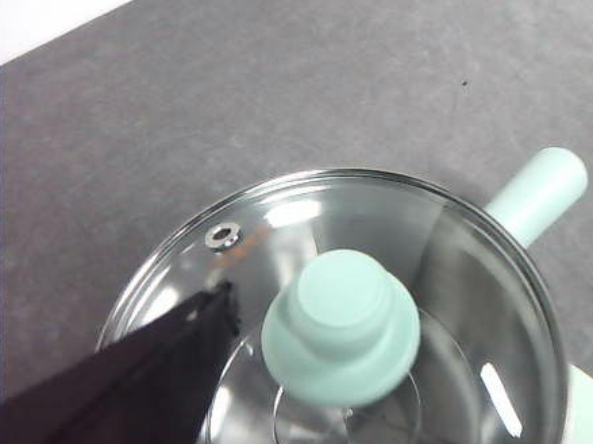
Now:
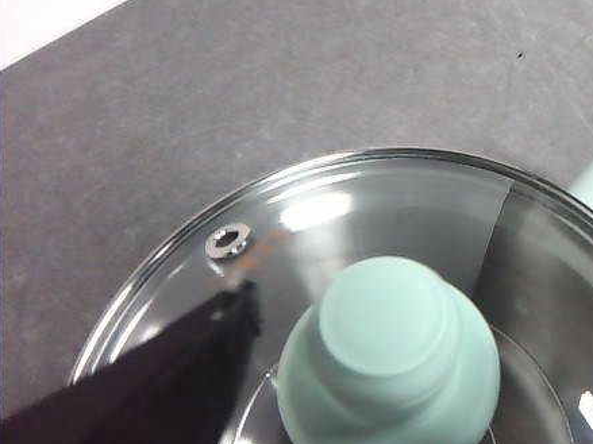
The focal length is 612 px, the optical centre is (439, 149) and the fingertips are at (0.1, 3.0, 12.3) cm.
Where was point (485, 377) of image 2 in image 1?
[409, 335]
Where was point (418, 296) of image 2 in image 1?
[364, 276]
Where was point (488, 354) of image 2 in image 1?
[412, 319]
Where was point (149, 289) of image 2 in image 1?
[163, 266]
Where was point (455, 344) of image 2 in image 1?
[389, 310]
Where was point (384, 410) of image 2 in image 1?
[337, 351]
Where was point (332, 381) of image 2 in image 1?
[302, 331]
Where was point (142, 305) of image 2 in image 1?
[157, 278]
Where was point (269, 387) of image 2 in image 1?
[244, 352]
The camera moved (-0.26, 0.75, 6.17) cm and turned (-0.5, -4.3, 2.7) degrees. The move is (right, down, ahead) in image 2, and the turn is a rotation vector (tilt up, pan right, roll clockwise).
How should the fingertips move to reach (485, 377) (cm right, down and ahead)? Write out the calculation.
In image 1: (409, 335)
Lens distortion: small
Corrected for the turn = (409, 335) rotated by (0.5, 4.3, -2.7) degrees = (464, 329)
Parallax in y = 329 - 377 = -48 px
Pixels from centre = 329 - 149 = 180 px
Depth = (focal length * move down - pixels from centre * move ahead) / parallax = (612 * 0.75 - 180 * 6.17) / (-48) = (459 - 1110.6) / (-48) = -651.6 / (-48) = 13.6 cm
Right of the camera = (x - centre x) * depth / focal length = (485 - 439) * 13.6 / 612 = 1.0 cm
Down from the camera = (y - centre y) * depth / focal length = (377 - 149) * 13.6 / 612 = 5.1 cm
Offset = (right, down, depth) - fingertips = (1.0, 5.1, 13.6) - (0.1, 3.0, 12.3) = (0.9, 2.1, 1.3) cm
Would closing now pinch that exact spot? no
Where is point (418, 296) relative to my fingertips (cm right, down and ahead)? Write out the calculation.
In image 1: (364, 276)
Lens distortion: small
Corrected for the turn = (364, 276) rotated by (0.5, 4.3, -2.7) degrees = (416, 272)
Parallax in y = 272 - 296 = -24 px
Pixels from centre = 272 - 149 = 123 px
Depth = (focal length * move down - pixels from centre * move ahead) / parallax = (612 * 0.75 - 123 * 6.17) / (-24) = (459 - 758.91) / (-24) = -299.91 / (-24) = 12.5 cm
Right of the camera = (x - centre x) * depth / focal length = (418 - 439) * 12.5 / 612 = -0.4 cm
Down from the camera = (y - centre y) * depth / focal length = (296 - 149) * 12.5 / 612 = 3.0 cm
Offset = (right, down, depth) - fingertips = (-0.4, 3.0, 12.5) - (0.1, 3.0, 12.3) = (-0.5, 0.0, 0.2) cm
Would closing now pinch that exact spot? yes
